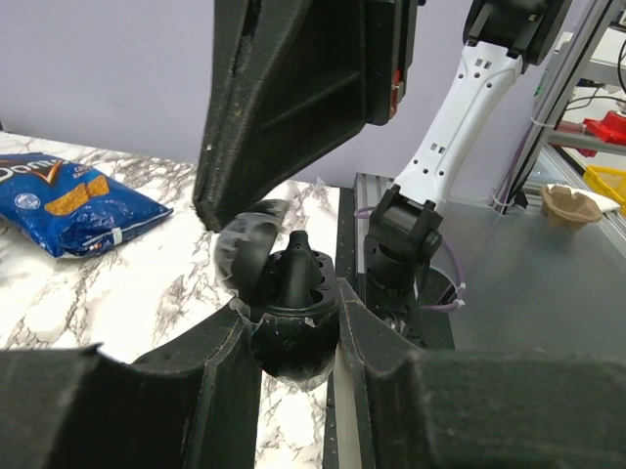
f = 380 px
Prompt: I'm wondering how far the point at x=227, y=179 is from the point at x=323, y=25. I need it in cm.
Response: approx. 6.7 cm

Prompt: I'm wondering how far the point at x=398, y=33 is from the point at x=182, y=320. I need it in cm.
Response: approx. 41.3 cm

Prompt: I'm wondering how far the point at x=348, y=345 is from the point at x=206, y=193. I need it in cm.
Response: approx. 7.1 cm

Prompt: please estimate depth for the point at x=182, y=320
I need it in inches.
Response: approx. 18.2 in

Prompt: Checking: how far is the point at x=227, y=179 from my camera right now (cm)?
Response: approx. 12.4 cm

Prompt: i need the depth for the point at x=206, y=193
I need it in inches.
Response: approx. 4.9 in

